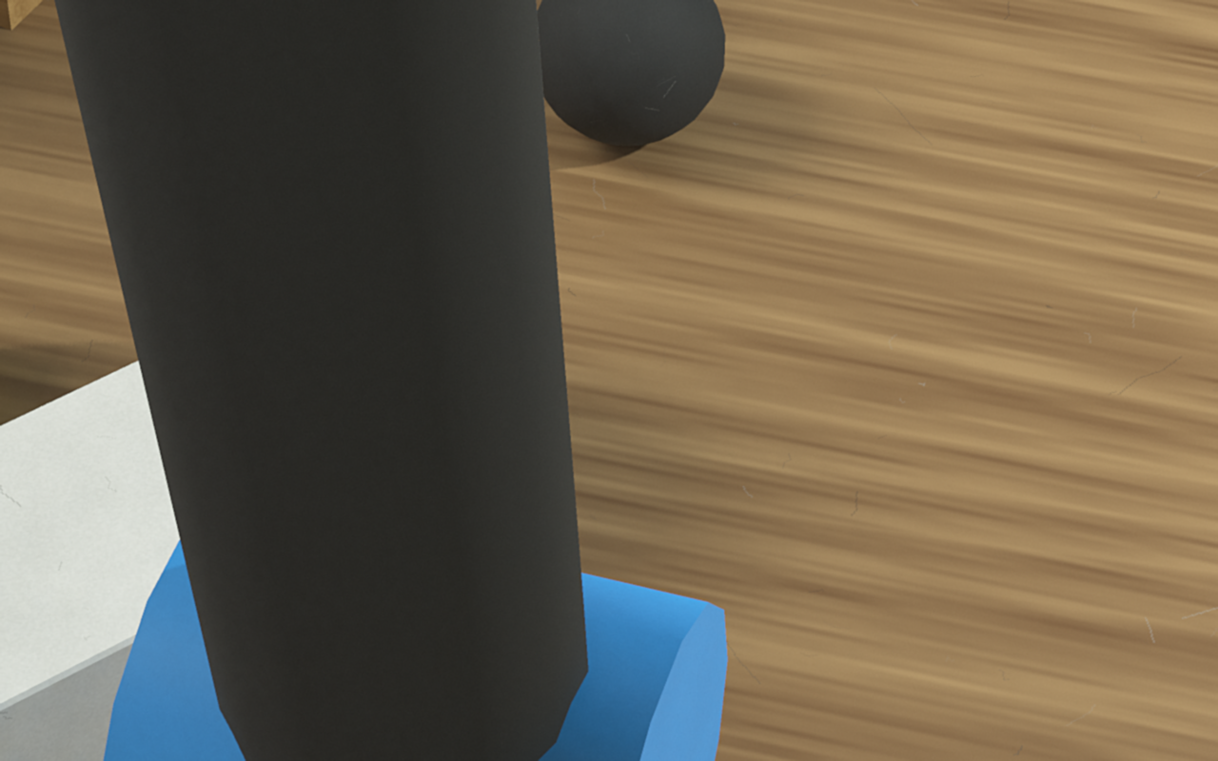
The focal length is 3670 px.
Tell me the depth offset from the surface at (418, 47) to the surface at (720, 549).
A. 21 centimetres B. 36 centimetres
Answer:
B
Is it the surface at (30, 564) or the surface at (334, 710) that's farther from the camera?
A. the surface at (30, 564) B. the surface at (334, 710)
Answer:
A
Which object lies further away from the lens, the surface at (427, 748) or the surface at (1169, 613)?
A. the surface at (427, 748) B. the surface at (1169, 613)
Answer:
B
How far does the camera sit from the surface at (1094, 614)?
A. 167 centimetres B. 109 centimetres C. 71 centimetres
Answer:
C
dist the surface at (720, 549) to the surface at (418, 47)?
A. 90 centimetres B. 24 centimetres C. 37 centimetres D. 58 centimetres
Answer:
C
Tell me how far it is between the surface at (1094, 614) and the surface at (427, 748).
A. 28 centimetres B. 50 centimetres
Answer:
A
